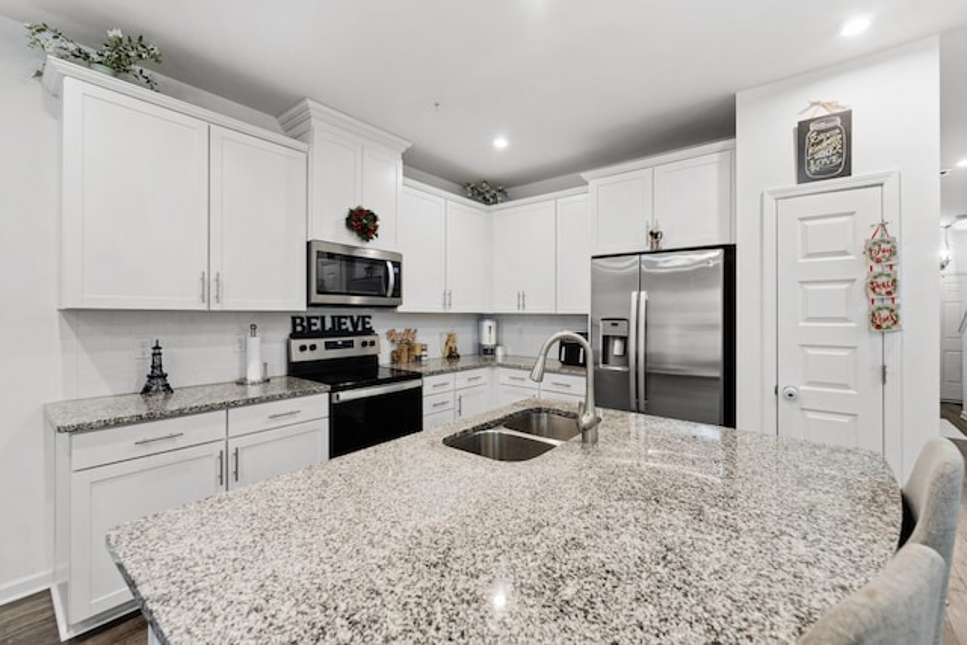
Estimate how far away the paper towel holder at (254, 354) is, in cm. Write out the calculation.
Edge pixels: (252, 323), (252, 385)
Physical span ≈ 37.9 cm
Span in pixels = 385 - 323 = 62 px
Focal length ≈ 430 px
Distance = focal length × physical span / span in pixels = 430 × 37.9 / 62 = 262.9 cm
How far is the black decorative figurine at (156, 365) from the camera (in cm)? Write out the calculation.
Edge pixels: (156, 339), (161, 393)
Physical span ≈ 29.1 cm
Span in pixels = √((161 - 156)² + (393 - 339)²) = 54 px
Distance = focal length × physical span / span in pixels = 430 × 29.1 / 54 = 231.7 cm
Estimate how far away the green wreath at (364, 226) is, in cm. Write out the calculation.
Edge pixels: (362, 206), (362, 240)
Physical span ≈ 24.1 cm
Span in pixels = 240 - 206 = 34 px
Distance = focal length × physical span / span in pixels = 430 × 24.1 / 34 = 304.8 cm
